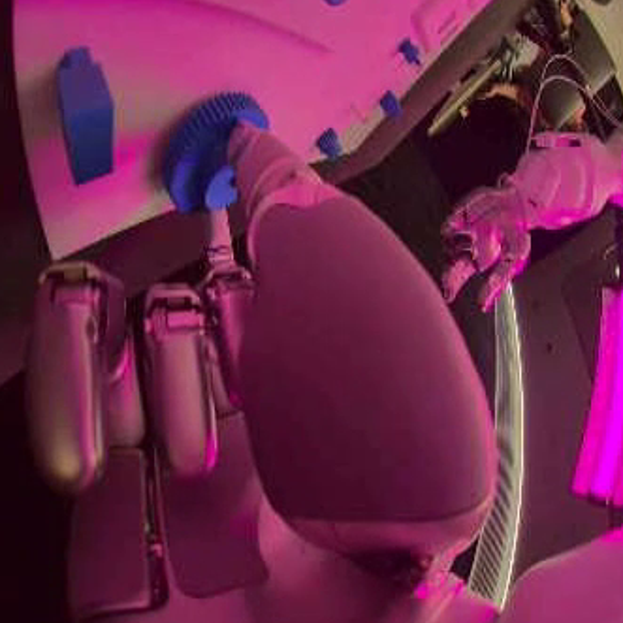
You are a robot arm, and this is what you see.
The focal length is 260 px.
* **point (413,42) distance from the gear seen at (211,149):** 8.0 inches.
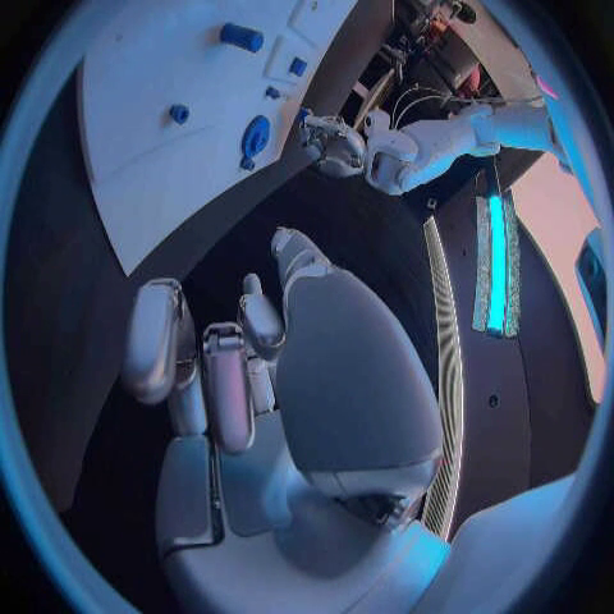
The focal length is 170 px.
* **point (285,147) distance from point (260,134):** 7.6 inches.
